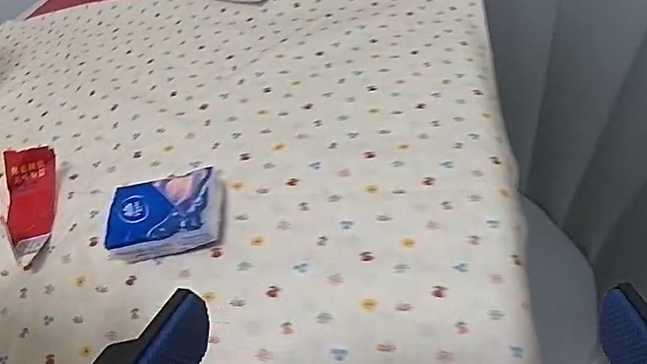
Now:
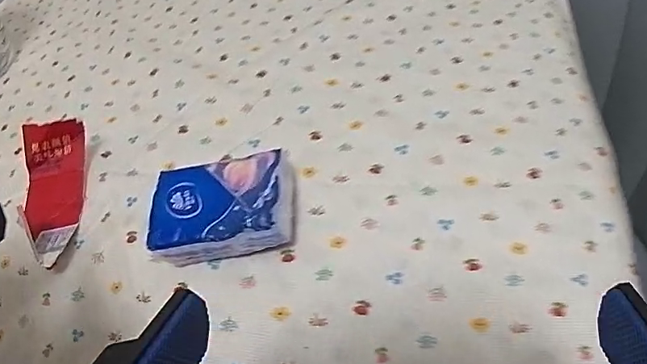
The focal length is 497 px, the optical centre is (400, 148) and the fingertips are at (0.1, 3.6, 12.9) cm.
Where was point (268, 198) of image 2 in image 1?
[198, 204]
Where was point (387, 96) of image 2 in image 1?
[308, 122]
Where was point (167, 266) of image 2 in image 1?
[121, 263]
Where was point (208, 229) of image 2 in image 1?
[151, 231]
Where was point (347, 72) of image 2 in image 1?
[276, 102]
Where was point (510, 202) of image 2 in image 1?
[404, 205]
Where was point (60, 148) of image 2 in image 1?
[36, 172]
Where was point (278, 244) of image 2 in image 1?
[207, 242]
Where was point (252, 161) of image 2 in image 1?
[189, 177]
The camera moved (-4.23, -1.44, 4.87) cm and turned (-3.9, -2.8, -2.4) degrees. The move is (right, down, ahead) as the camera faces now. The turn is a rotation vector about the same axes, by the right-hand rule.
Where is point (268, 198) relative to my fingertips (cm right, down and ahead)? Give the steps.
Match in image 1: (198, 204)
Lens distortion: too large to triangulate
Estimated depth ≈ 23.0 cm
Right of the camera ≈ -6.3 cm
Down from the camera ≈ 2.4 cm
From the fingertips = (right, down, depth) - fingertips = (-6.3, 2.4, 23.0) - (0.1, 3.6, 12.9) = (-6.4, -1.2, 10.1) cm
Would closing now pinch that exact spot? no
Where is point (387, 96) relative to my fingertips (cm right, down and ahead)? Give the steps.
Match in image 1: (308, 122)
Lens distortion: small
With the camera's turn undone = (308, 122) rotated by (3.9, 2.8, 2.4) degrees = (334, 85)
Disparity in x = 334 - 387 = -53 px
Pixels from centre = 334 - 400 = -66 px
Depth = (focal length × move right - pixels from centre × move ahead) / disparity = (497 × (-4.23) - (-66) × 4.87) / (-53) = (-2102.31 - (-321.42)) / (-53) = -1780.89 / (-53) = 33.6 cm
Right of the camera = (x - centre x) × depth / focal length = (387 - 400) × 33.6 / 497 = -0.9 cm
Down from the camera = (y - centre y) × depth / focal length = (96 - 148) × 33.6 / 497 = -3.5 cm
From the fingertips = (right, down, depth) - fingertips = (-0.9, -3.5, 33.6) - (0.1, 3.6, 12.9) = (-1.0, -7.1, 20.7) cm
Would closing now pinch that exact spot? no
